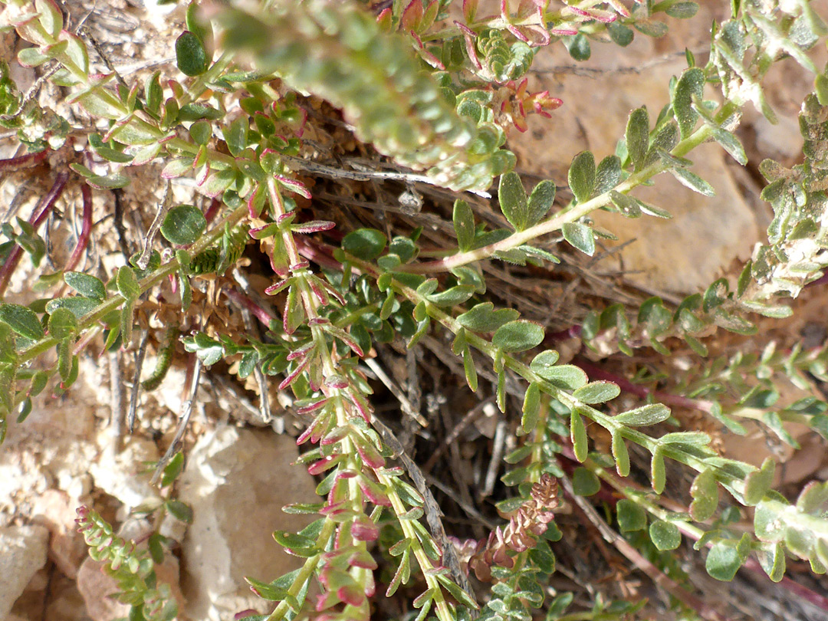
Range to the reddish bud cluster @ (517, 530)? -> 17.4 centimetres
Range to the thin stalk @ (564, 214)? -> 15.8 centimetres
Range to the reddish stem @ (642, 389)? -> 21.8 centimetres
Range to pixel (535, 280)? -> 22.3 centimetres
